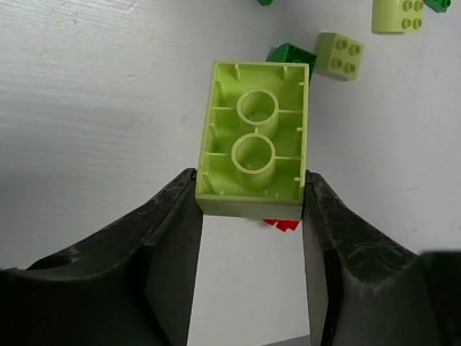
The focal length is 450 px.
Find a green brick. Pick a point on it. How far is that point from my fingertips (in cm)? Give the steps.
Where the fingertips would meet: pixel (252, 181), depth ≈ 14.9 cm
Green brick: pixel (250, 177), depth ≈ 13.1 cm
Ahead = object depth − fingertip depth = 13.1 − 14.9 = -1.8 cm
Right of the fingertips ≈ 0.0 cm
Down from the fingertips ≈ -0.3 cm
Distance = √(ahead² + right² + down²) = √((-1.8)² + 0.0² + (-0.3)²) = 1.8 cm
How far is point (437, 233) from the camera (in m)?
0.554
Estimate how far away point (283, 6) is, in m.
0.355
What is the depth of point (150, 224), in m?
0.096
